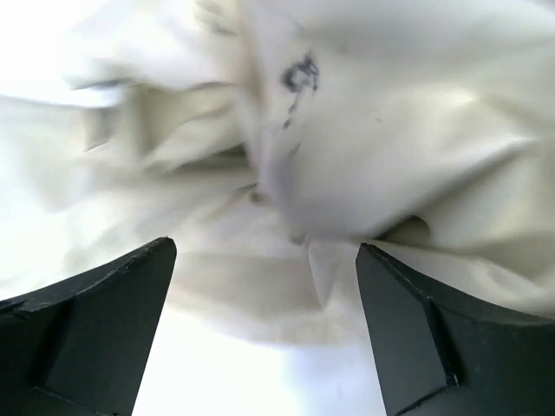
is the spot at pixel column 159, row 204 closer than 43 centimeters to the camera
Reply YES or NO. YES
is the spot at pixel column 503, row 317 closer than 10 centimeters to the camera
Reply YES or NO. YES
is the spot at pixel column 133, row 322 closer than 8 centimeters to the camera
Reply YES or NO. NO
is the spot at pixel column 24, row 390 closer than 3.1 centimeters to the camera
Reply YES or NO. NO
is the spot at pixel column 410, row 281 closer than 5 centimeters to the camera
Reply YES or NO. NO
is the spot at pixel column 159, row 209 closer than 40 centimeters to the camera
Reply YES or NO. YES
